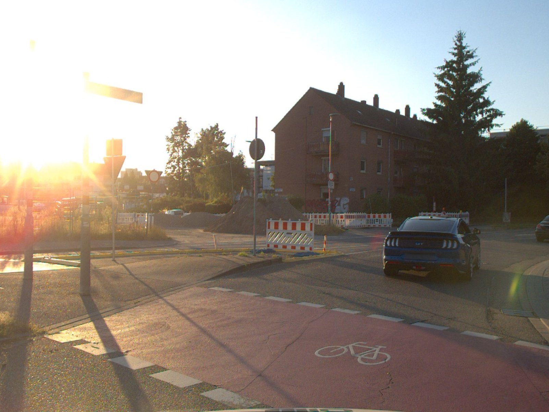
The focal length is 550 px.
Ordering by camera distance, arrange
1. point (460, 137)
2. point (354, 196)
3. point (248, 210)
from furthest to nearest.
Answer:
point (460, 137)
point (354, 196)
point (248, 210)

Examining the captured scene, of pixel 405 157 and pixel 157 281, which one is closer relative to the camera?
pixel 157 281

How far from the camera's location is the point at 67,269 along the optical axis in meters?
13.1

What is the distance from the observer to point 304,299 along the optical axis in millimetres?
9429

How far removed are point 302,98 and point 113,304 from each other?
50400mm

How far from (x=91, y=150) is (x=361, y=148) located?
4791 centimetres

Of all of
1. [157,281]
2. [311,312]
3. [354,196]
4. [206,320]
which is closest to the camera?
[206,320]

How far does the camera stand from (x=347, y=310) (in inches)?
338

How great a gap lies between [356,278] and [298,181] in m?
45.5

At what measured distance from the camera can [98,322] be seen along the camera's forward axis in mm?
7353

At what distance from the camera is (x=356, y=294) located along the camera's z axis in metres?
9.97

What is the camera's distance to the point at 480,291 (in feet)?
35.1

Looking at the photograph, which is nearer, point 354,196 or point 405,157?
point 354,196

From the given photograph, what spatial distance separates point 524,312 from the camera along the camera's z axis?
8917 millimetres

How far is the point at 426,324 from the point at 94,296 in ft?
17.8

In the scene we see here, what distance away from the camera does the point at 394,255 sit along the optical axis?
37.8 feet

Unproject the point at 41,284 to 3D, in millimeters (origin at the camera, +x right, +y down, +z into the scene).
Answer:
(-4382, 1409, 10451)

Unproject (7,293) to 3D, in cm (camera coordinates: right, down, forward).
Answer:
(-459, 142, 957)

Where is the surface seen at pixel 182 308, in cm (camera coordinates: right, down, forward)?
(-140, 148, 845)

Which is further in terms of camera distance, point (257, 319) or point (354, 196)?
point (354, 196)

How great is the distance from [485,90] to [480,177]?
8.50m

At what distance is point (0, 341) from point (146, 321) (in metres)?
1.94

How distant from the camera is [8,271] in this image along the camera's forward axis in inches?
495
